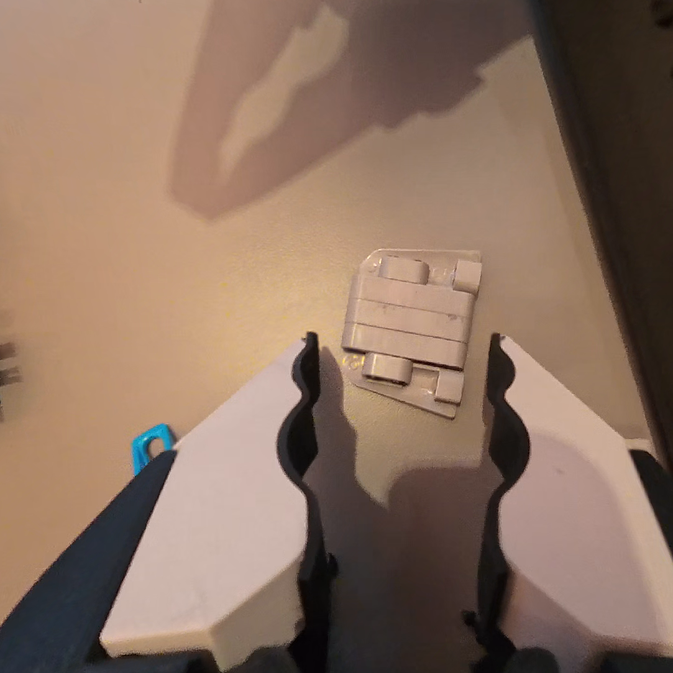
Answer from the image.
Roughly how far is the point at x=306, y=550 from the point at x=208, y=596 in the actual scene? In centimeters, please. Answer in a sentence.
The Euclidean distance from the point at x=306, y=550 to the point at x=208, y=596 measures 1.4 centimeters.

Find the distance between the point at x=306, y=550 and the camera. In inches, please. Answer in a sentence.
The z-distance from the camera to the point at x=306, y=550 is 2.8 inches.

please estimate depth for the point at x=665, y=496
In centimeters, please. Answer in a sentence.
In camera coordinates, the point at x=665, y=496 has a depth of 7.2 centimeters.

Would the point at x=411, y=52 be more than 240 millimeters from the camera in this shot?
nope

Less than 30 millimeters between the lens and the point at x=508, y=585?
nope

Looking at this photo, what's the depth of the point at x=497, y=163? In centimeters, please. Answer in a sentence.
The depth of the point at x=497, y=163 is 17.1 centimeters.

